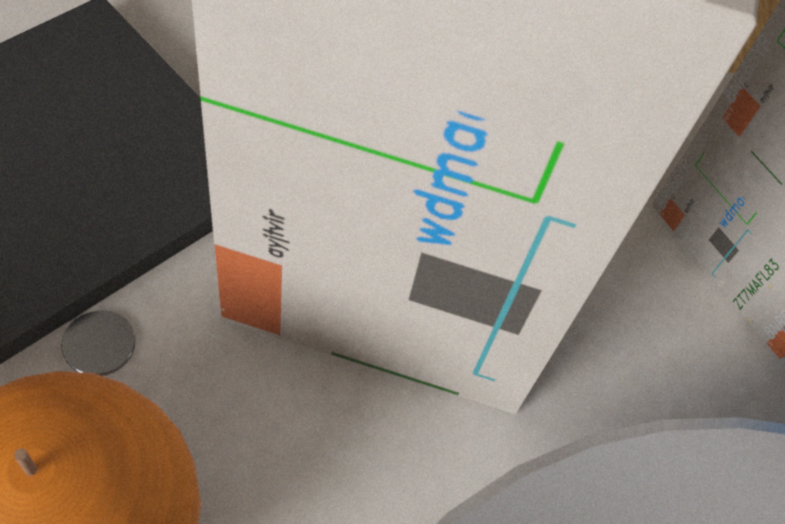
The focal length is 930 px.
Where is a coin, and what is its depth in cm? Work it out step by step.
Location: (98, 343)
Endpoints: (63, 336), (134, 348)
Size in pixels = √((134 - 63)² + (348 - 336)²) = 72 px
Real size ≈ 2.1 cm
Distance = focal length × real size / size in pixels = 930 × 2.1 / 72 = 27.1 cm
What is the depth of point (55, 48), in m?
0.325
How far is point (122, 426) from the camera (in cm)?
21.0
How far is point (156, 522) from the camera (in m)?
0.206
